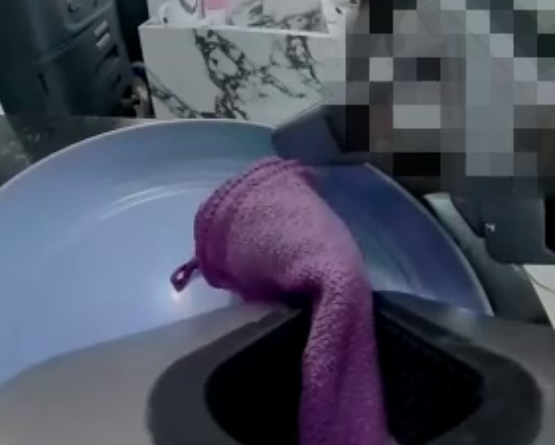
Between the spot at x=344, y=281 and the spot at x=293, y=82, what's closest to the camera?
spot at x=344, y=281
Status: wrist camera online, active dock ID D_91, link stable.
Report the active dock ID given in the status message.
The active dock ID is D_91.
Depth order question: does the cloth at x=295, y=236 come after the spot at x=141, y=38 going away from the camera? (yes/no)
No
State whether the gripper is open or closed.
Closed on something
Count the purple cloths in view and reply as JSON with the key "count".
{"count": 1}
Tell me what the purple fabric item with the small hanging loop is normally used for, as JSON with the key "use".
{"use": "wiping and drying"}
